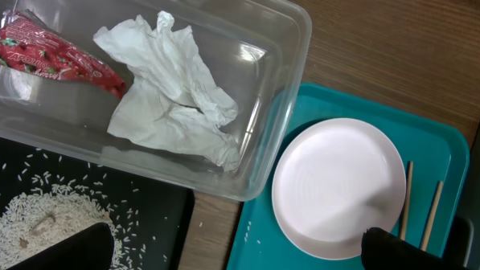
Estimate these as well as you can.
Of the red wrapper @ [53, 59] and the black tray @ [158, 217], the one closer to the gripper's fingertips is the black tray.
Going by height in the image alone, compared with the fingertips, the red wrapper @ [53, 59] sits higher.
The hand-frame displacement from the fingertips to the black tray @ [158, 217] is 0.100 m left, 0.154 m down and 0.184 m forward.
